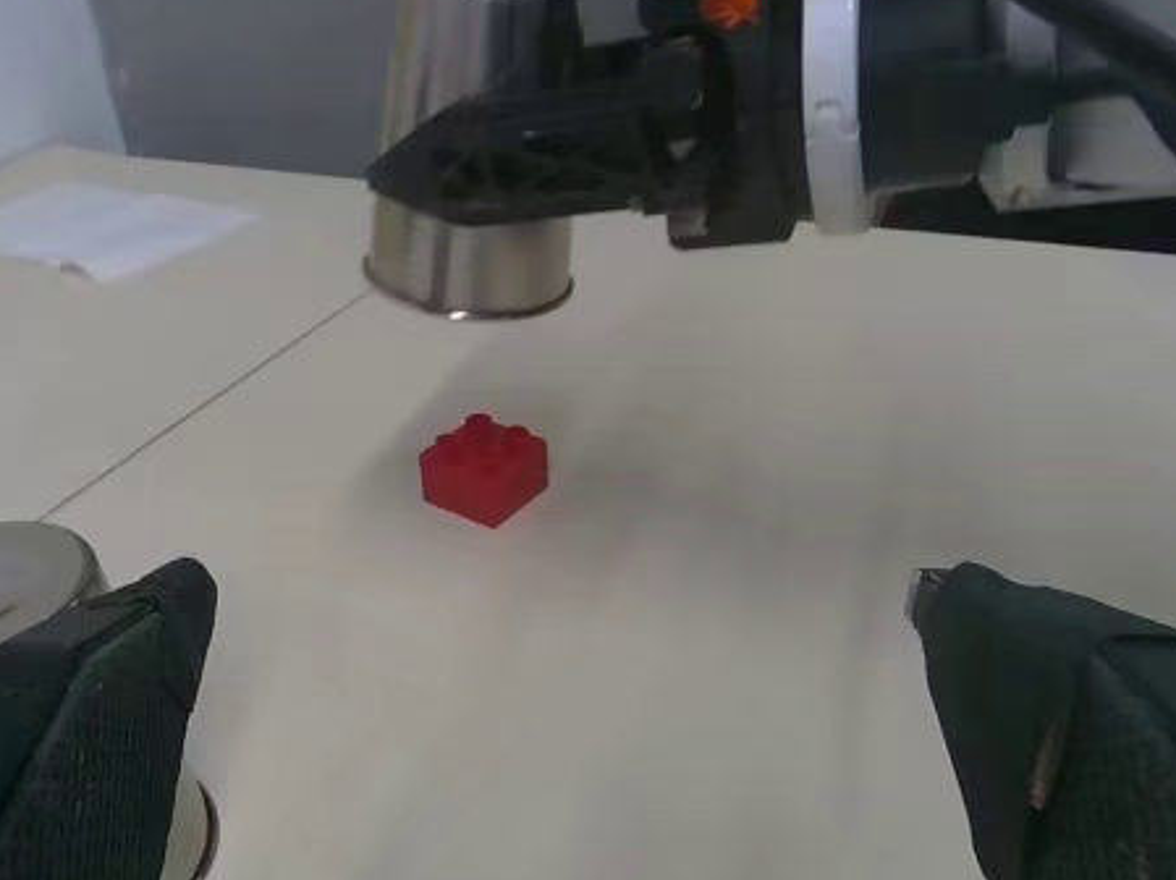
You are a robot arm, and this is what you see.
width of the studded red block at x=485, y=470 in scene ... 4.2 centimetres.
